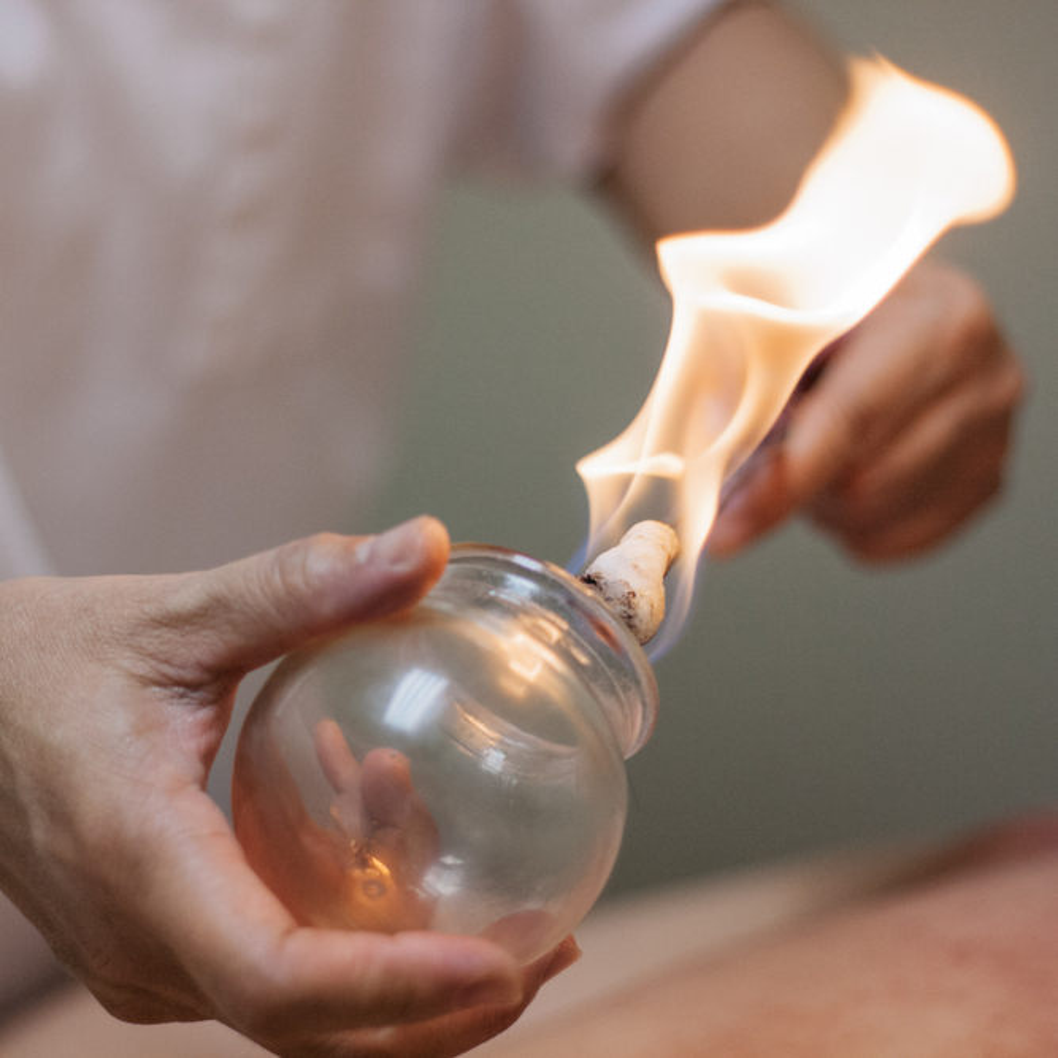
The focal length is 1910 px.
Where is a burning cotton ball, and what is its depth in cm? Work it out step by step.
Pixel: (636, 576)
Edge pixels: (632, 633), (646, 522)
Size in pixels = √((646 - 632)² + (633 - 522)²) = 112 px
True size ≈ 2.3 cm
Depth = focal length · true size / size in pixels = 1910 · 2.3 / 112 = 39.2 cm
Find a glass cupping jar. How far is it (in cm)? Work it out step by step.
Pixel: (451, 760)
Edge pixels: (264, 877), (638, 646)
Size in pixels = √((638 - 264)² + (877 - 646)²) = 440 px
True size ≈ 8.3 cm
Depth = focal length · true size / size in pixels = 1910 · 8.3 / 440 = 36.0 cm
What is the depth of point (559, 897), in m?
0.367
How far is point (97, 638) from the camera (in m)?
0.383
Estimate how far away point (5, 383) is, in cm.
58.3
